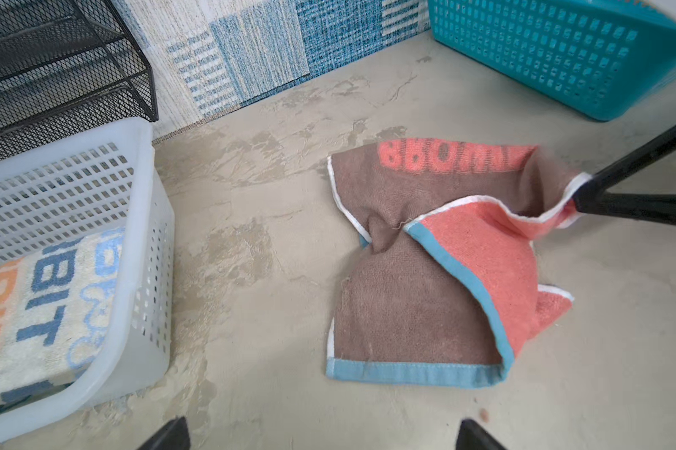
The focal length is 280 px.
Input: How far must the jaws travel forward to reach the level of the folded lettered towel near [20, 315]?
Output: 14.4 centimeters
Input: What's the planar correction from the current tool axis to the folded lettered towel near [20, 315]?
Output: Left 27.0 centimeters, down 8.1 centimeters
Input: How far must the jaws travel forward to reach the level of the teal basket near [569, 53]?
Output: 28.1 centimeters
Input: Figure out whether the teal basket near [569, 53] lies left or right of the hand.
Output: Right
